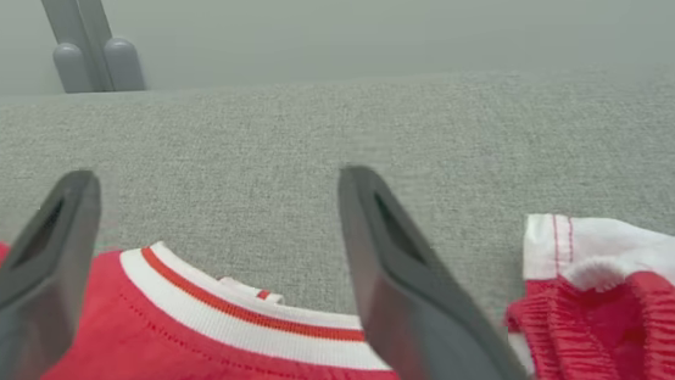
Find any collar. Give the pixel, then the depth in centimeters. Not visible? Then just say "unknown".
(256, 319), 20.0 centimeters
